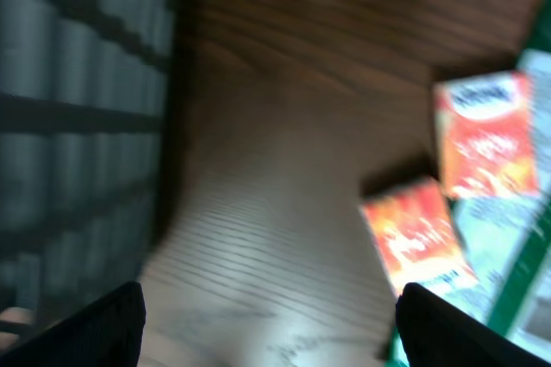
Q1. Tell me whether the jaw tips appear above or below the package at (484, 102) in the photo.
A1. Below.

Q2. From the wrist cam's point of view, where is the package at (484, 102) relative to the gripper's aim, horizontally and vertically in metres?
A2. 0.135 metres to the right, 0.028 metres up.

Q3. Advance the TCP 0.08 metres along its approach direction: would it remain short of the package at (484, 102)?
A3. Yep.

